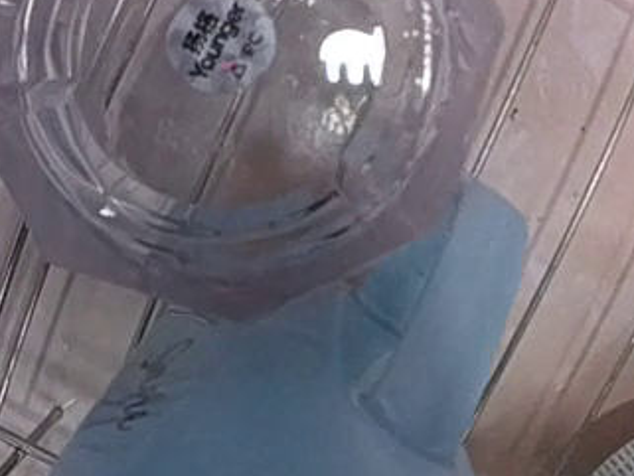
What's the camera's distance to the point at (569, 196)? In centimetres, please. 19.6
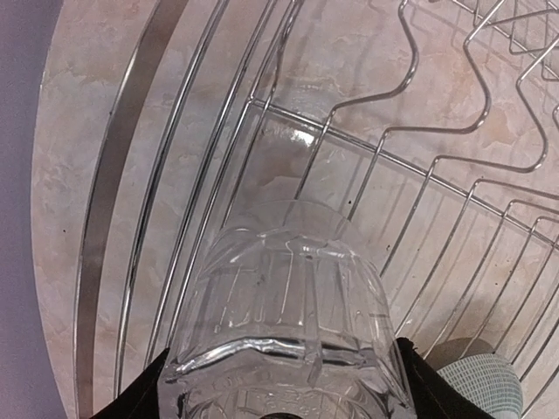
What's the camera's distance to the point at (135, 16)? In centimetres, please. 16.5
